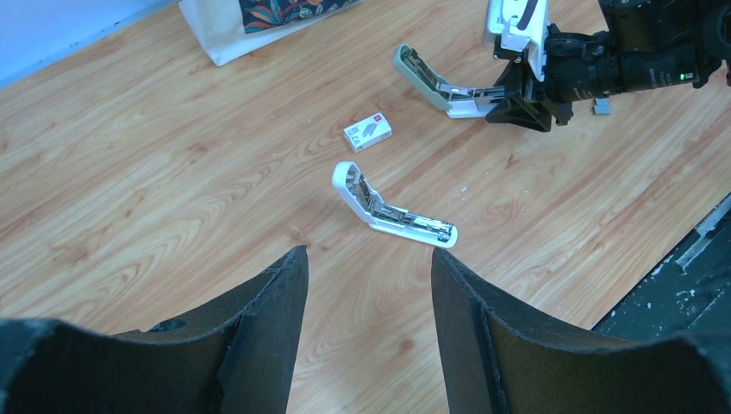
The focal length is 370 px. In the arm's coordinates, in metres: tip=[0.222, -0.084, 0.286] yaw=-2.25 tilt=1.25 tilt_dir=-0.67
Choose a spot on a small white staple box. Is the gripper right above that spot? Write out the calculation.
Small white staple box: at (366, 133)
Where the gripper would land: (372, 315)
Error right in the picture ≈ -0.009 m
Error up in the picture ≈ 0.219 m
Picture right, in the arm's axes = (cos(yaw), sin(yaw)) = (cos(-2.25), sin(-2.25)) = (-0.628, -0.778)
Picture up, in the arm's axes = (-sin(yaw), cos(yaw)) = (0.778, -0.628)
Move = error right × picture right + error up × picture up = -0.009 × (-0.628, -0.778) + 0.219 × (0.778, -0.628) = (0.176, -0.131) m
New position = tip + move = (0.222, -0.084) + (0.176, -0.131) = (0.398, -0.215) m
Length of the move = √(0.176² + (-0.131)²) = 0.219 m
Lined up (within 0.02 m)? 0.219 ≥ 0.02, so no
